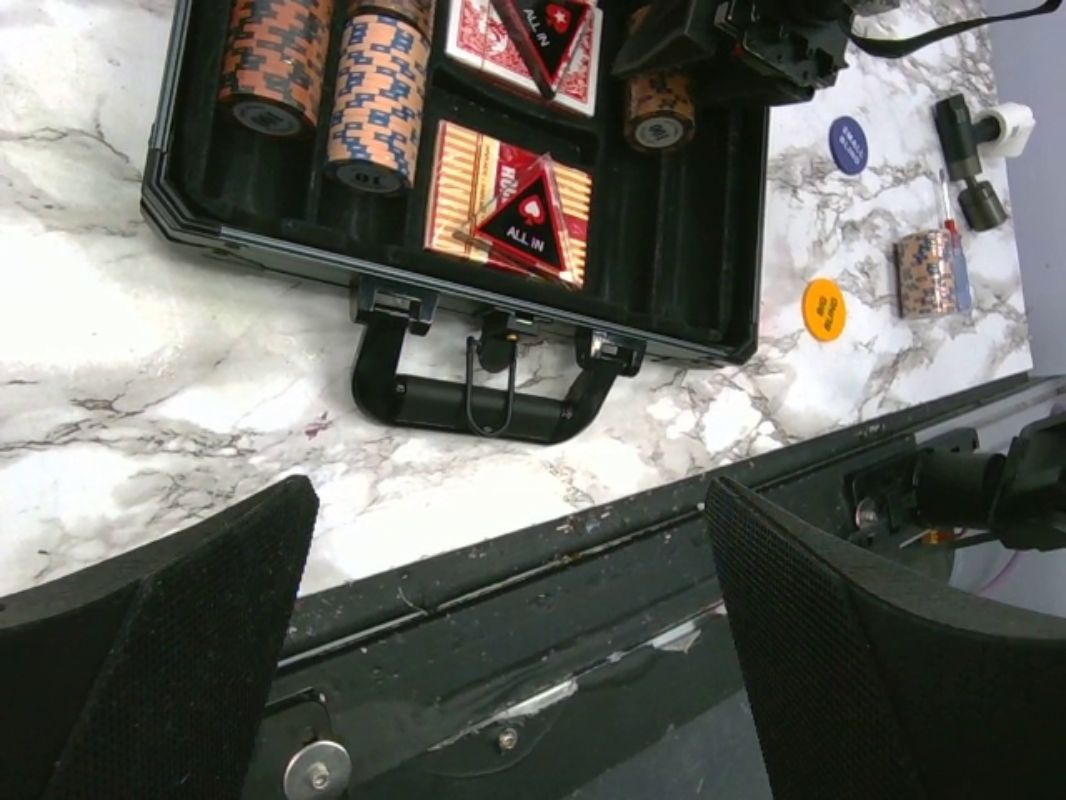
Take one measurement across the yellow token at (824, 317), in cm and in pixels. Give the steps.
True size ≈ 4.9 cm
Endpoints: (824, 279), (824, 340)
Size in the image = 340 - 279 = 61 px
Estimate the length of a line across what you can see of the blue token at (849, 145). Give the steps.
True size ≈ 4.9 cm
Endpoints: (849, 117), (849, 174)
Size in the image = 174 - 117 = 57 px
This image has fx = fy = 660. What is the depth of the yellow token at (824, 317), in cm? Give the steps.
Distance from the camera = focal length × true size / size in the image = 660 × 4.9 / 61 = 53.0 cm
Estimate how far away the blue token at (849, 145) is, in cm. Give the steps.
Distance from the camera = focal length × true size / size in the image = 660 × 4.9 / 57 = 56.7 cm
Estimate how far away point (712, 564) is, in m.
0.436
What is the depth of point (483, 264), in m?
0.322
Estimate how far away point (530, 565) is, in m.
0.366
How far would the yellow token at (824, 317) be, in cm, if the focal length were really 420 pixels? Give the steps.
Distance from the camera = focal length × true size / size in the image = 420 × 4.9 / 61 = 33.7 cm
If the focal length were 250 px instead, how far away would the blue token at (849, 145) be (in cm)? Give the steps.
Distance from the camera = focal length × true size / size in the image = 250 × 4.9 / 57 = 21.5 cm
